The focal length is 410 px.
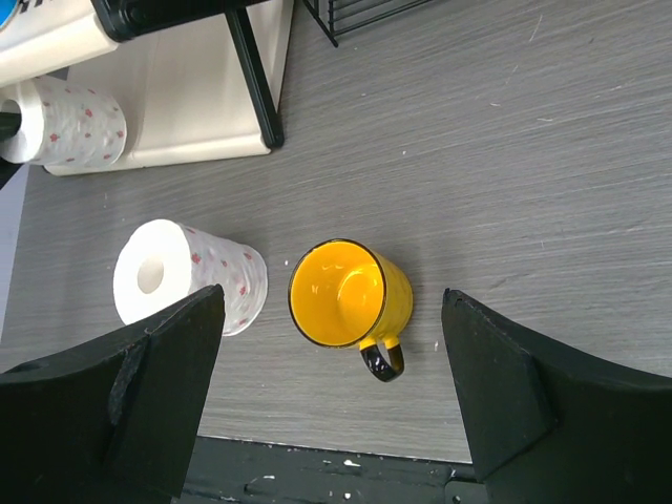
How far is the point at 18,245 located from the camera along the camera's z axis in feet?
2.380

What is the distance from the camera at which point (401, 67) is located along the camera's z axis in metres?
0.442

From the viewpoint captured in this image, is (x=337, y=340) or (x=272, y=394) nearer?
(x=337, y=340)

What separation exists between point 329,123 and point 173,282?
244mm

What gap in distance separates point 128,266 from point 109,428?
364 mm

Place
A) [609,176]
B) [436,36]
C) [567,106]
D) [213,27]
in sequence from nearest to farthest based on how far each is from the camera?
1. [609,176]
2. [567,106]
3. [436,36]
4. [213,27]

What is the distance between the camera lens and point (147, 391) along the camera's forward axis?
0.093 metres

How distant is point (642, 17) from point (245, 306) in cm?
44.7

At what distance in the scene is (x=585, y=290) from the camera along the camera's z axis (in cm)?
32.5

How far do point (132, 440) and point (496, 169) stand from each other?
0.364m

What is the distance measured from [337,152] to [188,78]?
10.40 inches

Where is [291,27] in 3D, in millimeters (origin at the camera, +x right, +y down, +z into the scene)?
(-60, -289, 527)

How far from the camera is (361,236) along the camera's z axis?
16.68 inches

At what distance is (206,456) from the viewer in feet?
1.494

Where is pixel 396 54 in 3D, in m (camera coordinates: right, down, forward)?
(0.064, -0.216, 0.448)

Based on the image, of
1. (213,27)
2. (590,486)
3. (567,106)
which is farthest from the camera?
(213,27)

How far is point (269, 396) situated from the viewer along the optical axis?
17.14 inches

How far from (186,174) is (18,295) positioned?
1.324 feet

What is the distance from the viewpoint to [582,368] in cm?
7.7

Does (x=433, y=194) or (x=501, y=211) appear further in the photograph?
(x=433, y=194)

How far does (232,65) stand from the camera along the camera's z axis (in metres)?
0.527

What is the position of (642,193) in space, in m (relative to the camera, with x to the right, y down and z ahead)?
(0.240, -0.045, 0.320)

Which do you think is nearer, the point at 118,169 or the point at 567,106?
the point at 567,106
